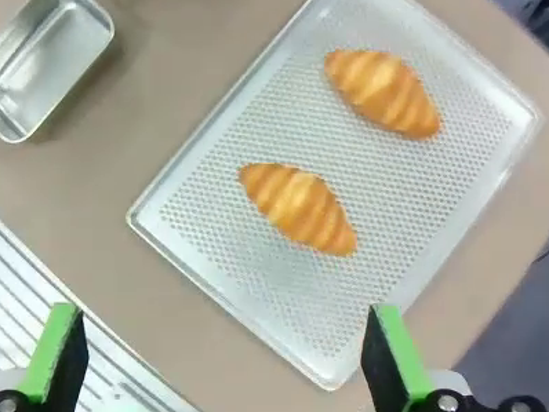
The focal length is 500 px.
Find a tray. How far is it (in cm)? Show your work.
Position in the image: (437, 218)
Edge pixels: (235, 84), (444, 259)
Span in the image = sqrt((444 - 235)**2 + (259 - 84)**2) = 273 px
Physical span ~ 31.0 cm
Distance = focal length * physical span / span in the image = 500 * 31.0 / 273 = 56.8 cm
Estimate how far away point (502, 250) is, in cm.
51.5
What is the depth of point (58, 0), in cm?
57.7
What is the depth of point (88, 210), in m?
0.571
